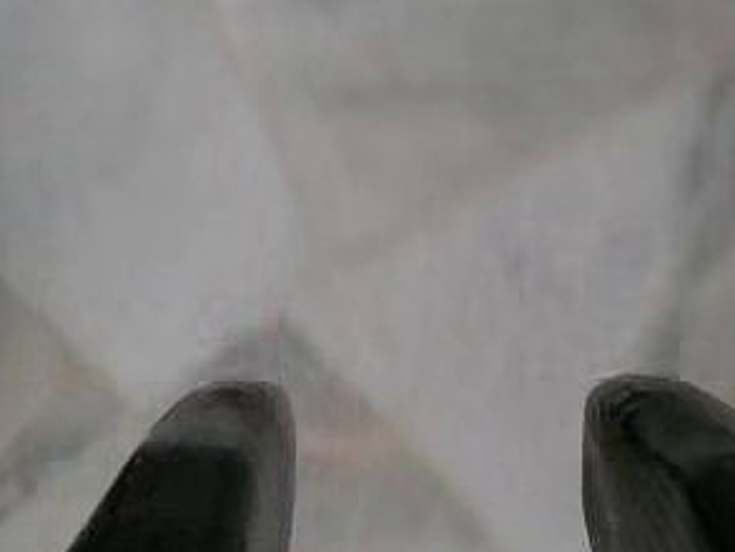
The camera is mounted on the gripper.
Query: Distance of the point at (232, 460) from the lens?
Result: That's 7.3 centimeters.
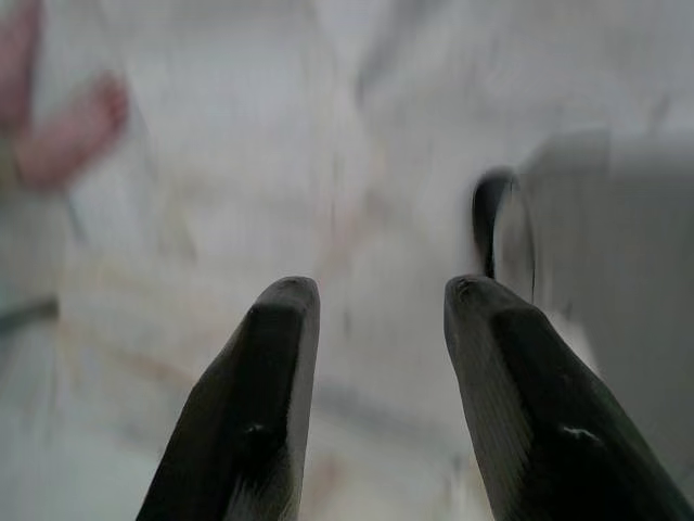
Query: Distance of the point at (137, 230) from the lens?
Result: That's 75.0 centimeters.
